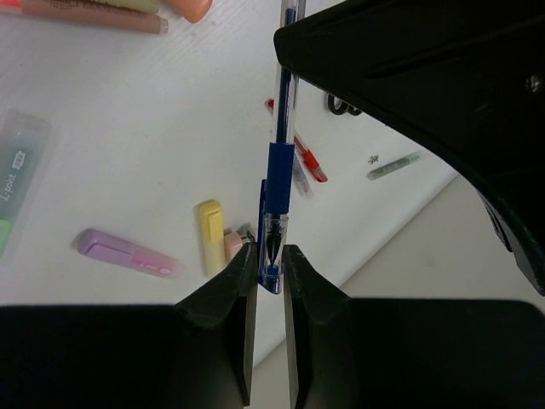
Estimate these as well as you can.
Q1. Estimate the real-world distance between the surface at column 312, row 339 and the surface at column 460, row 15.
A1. Approx. 9.9 centimeters

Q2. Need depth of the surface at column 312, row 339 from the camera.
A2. Approx. 4.5 centimeters

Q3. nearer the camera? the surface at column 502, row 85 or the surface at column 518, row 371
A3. The surface at column 518, row 371

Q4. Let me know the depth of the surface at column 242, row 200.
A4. Approx. 37.0 centimeters

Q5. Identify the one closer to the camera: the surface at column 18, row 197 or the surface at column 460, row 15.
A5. The surface at column 460, row 15

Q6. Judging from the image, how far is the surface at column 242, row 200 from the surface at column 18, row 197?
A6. Approx. 20.1 centimeters

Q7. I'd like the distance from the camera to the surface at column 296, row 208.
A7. Approx. 43.5 centimeters

